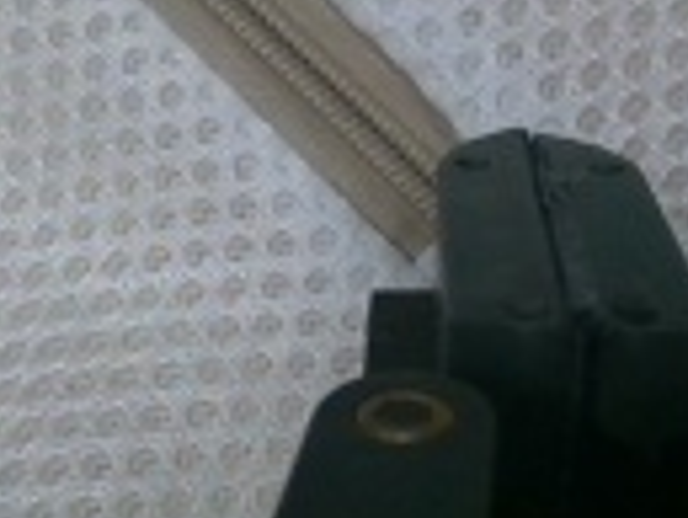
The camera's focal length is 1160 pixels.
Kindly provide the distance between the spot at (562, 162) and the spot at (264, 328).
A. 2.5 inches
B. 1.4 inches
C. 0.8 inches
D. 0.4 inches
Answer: B
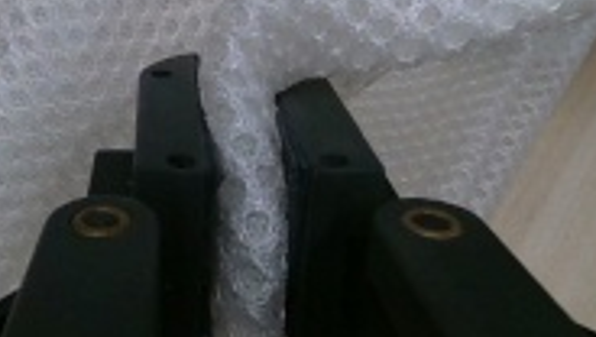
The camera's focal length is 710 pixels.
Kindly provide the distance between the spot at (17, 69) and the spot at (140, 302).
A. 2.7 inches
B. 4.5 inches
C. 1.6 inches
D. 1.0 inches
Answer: A
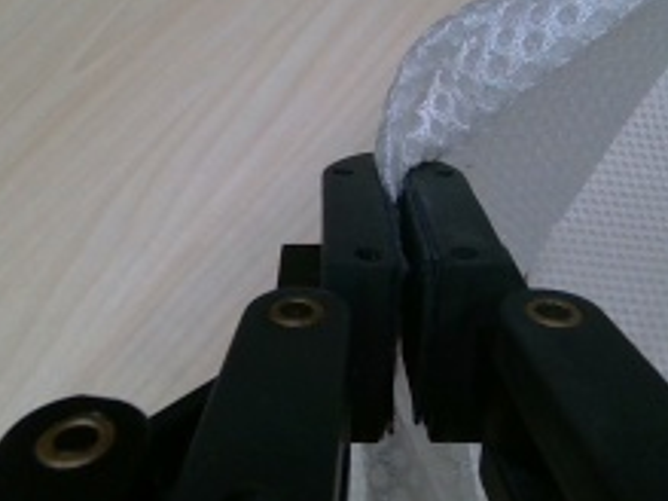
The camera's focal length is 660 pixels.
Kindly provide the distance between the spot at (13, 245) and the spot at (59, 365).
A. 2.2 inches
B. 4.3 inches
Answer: A
